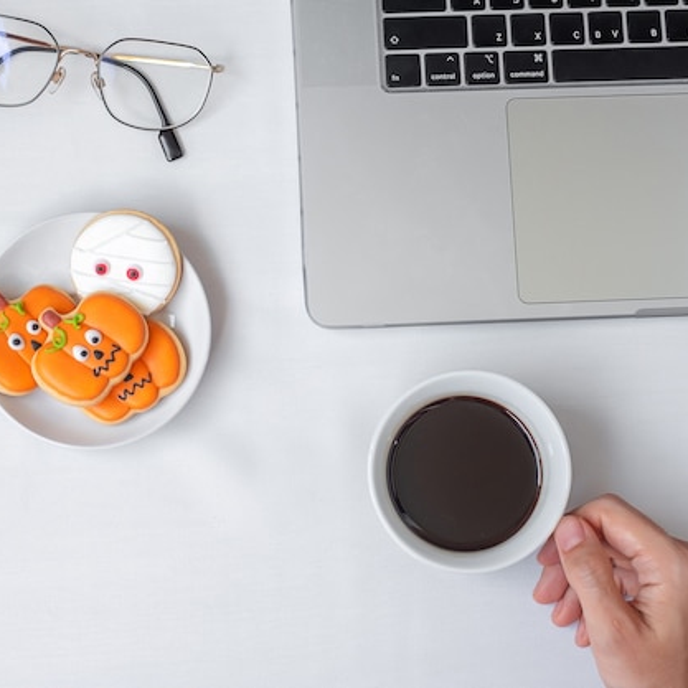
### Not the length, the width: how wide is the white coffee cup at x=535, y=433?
I'd estimate 9.2 cm.

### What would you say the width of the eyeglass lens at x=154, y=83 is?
About 5.6 cm.

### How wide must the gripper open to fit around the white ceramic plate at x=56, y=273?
Around 11.4 cm across.

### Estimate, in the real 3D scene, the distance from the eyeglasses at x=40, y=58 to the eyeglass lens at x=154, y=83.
Straight line: 5.9 cm.

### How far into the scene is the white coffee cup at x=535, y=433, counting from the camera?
The camera is 64.3 cm from the white coffee cup at x=535, y=433.

